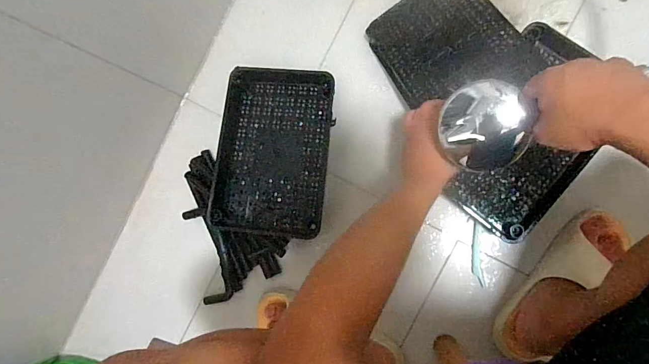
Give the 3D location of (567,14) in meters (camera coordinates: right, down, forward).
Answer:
(0.459, -0.315, 0.690)

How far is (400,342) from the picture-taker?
0.708m

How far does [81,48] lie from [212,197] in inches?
12.34

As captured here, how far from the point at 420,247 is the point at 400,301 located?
0.112m

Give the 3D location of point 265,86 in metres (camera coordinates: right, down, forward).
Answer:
(-0.117, -0.192, 0.782)

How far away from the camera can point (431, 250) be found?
0.712 meters

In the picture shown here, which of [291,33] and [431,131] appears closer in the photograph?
[431,131]

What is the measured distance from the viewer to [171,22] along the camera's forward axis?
0.769 meters

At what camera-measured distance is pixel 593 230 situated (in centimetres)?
61.9

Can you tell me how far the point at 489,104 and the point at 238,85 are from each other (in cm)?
48.5

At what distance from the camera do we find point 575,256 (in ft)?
2.003

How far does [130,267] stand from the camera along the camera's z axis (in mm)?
842

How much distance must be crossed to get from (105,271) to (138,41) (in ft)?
1.588

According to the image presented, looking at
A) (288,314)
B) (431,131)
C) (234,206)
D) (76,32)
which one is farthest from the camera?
(234,206)

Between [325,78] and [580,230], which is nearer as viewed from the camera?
[580,230]

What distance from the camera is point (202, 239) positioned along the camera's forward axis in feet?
2.799

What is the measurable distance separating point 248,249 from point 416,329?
0.362m

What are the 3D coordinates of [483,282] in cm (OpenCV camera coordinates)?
(29.7, 18.7, 68.1)

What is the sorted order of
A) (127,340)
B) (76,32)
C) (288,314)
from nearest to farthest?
(288,314) < (76,32) < (127,340)

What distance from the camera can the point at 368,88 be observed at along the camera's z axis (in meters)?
0.740

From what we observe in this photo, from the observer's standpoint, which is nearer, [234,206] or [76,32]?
[76,32]

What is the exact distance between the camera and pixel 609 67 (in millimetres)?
358

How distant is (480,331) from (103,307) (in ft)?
2.554
